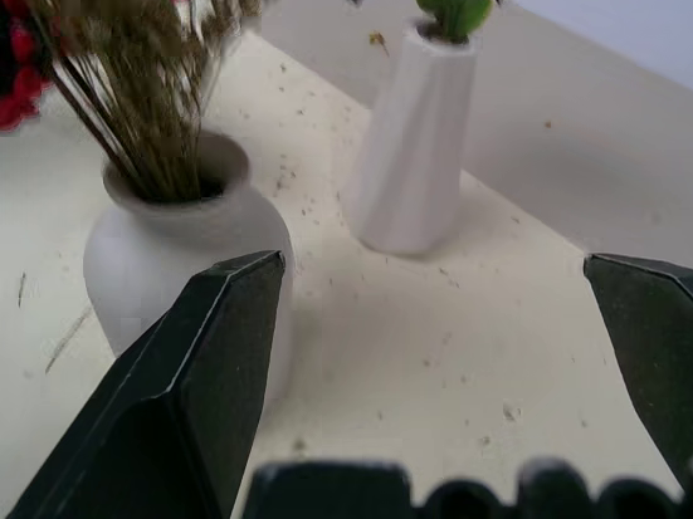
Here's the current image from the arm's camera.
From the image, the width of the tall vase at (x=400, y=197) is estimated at 57 mm.
